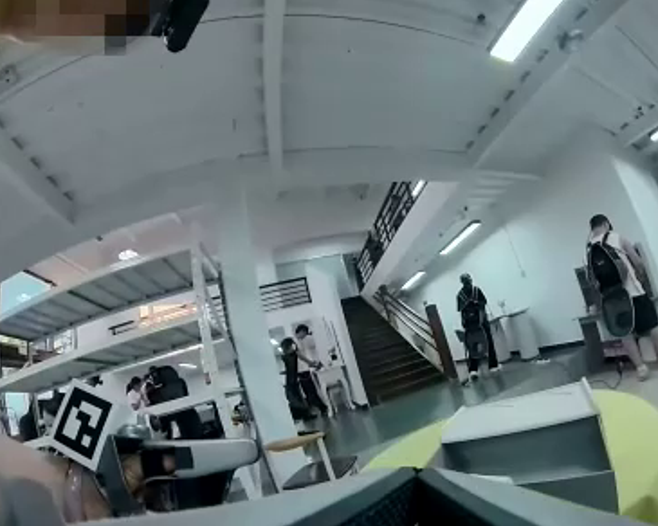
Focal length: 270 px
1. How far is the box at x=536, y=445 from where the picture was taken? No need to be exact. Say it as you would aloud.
Twenty-four centimetres.
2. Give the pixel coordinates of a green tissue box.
Not in this picture.
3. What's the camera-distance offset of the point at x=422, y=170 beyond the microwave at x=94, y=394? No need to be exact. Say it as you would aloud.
No microwave in this image.
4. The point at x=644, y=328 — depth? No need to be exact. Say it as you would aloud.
One hundred thirty-five centimetres.
